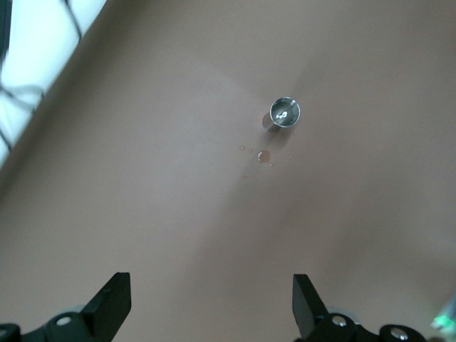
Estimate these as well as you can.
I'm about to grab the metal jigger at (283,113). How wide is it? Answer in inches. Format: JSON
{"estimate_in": 1.9}
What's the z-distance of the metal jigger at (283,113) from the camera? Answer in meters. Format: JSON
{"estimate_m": 0.509}
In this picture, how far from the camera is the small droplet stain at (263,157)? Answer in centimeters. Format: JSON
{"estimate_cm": 54.7}
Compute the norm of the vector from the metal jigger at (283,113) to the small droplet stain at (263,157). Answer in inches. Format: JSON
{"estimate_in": 3.7}
